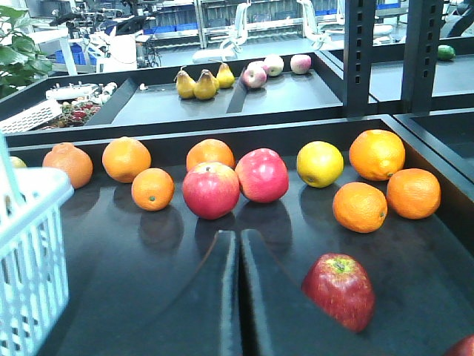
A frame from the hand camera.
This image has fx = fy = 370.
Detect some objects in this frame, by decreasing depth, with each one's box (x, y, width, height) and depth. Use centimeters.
1. green leafy plant: [0, 6, 52, 92]; 206.0 cm
2. red apple: [290, 54, 22, 20]; 140.5 cm
3. yellow pear: [216, 62, 20, 26]; 135.6 cm
4. red apple: [242, 65, 25, 23]; 128.4 cm
5. yellow pear: [176, 68, 20, 31]; 127.5 cm
6. yellow pear: [194, 70, 22, 30]; 123.6 cm
7. orange fruit: [42, 142, 51, 47]; 73.9 cm
8. orange fruit: [102, 136, 49, 47]; 71.9 cm
9. orange fruit: [186, 138, 50, 33]; 68.3 cm
10. yellow lemon: [296, 141, 48, 47]; 63.1 cm
11. orange fruit: [349, 129, 56, 52]; 62.9 cm
12. orange fruit: [131, 168, 44, 43]; 62.3 cm
13. red apple: [235, 148, 54, 55]; 59.2 cm
14. red apple: [182, 162, 58, 58]; 57.3 cm
15. orange fruit: [387, 168, 54, 52]; 52.4 cm
16. orange fruit: [333, 182, 54, 51]; 50.9 cm
17. red apple: [301, 253, 74, 79]; 36.1 cm
18. white plastic basket: [0, 132, 73, 224]; 35.8 cm

